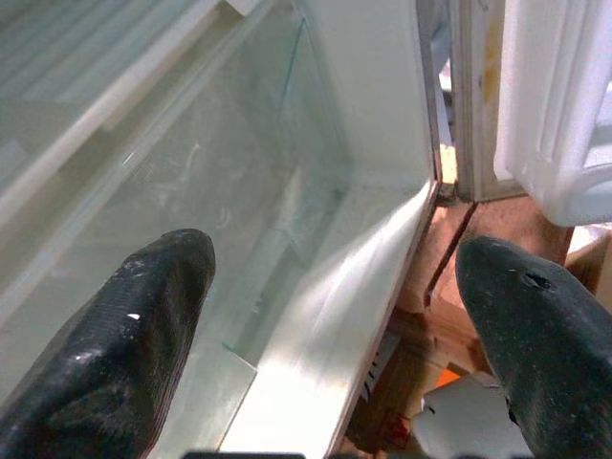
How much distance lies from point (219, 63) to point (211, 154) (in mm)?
58

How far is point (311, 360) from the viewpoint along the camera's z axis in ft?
1.079

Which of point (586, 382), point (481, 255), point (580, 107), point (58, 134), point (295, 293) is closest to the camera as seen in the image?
point (586, 382)

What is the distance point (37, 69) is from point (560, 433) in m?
0.246

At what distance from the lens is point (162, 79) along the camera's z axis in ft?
0.651

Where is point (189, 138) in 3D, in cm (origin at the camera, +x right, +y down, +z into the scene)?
(-7.1, -5.6, 23.0)

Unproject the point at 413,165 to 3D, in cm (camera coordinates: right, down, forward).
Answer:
(10.5, -6.5, 38.4)

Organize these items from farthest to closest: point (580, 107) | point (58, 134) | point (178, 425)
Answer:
1. point (178, 425)
2. point (580, 107)
3. point (58, 134)

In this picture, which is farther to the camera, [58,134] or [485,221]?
[485,221]

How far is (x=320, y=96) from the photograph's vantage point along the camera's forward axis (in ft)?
1.124

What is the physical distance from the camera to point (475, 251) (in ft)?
0.296

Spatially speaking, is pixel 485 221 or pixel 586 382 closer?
pixel 586 382

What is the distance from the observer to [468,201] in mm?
408

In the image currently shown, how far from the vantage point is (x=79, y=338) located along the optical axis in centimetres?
5.7

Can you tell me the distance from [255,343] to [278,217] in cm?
11.4

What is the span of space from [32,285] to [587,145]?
309 millimetres

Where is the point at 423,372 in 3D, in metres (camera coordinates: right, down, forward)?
(0.161, 0.199, 0.539)

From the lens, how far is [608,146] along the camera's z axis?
8.90 inches

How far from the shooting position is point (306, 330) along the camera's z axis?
34.5 centimetres

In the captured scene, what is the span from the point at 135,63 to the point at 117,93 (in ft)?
0.060

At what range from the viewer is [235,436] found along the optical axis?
0.310 meters

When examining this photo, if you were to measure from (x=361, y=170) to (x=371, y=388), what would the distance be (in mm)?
326

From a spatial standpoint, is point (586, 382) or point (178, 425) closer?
point (586, 382)
